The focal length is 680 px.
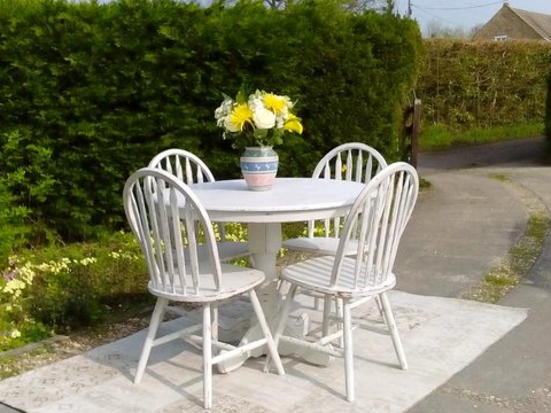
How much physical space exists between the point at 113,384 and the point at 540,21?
4238cm

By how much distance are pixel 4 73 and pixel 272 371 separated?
3345 mm

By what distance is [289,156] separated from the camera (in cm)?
653

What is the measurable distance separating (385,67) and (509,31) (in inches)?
1474

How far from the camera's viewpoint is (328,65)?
6.63 m

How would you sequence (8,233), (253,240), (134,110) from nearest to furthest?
(253,240) < (8,233) < (134,110)

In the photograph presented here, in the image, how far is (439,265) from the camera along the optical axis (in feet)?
16.8

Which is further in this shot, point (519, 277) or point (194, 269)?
point (519, 277)

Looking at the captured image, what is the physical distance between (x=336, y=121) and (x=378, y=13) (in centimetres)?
126

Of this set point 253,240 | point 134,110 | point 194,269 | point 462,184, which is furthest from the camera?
point 462,184

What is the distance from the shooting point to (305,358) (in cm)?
332

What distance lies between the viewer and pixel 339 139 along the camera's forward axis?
22.2ft

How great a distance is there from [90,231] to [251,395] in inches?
120

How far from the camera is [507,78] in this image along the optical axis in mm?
15540

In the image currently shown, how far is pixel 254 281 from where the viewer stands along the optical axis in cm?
309

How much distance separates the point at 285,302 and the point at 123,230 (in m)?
2.91

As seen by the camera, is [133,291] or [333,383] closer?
[333,383]

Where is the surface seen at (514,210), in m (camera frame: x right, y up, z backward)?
(2.42, -0.04, -7.05)

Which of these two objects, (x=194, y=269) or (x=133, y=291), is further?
(x=133, y=291)

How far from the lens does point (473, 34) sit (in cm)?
3968

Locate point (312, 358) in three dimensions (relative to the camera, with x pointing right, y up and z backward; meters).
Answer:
(0.18, -0.73, -3.29)

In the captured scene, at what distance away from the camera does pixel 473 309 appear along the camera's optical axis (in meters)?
4.06

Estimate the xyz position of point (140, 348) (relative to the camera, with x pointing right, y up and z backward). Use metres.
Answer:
(-0.70, -0.73, -3.50)
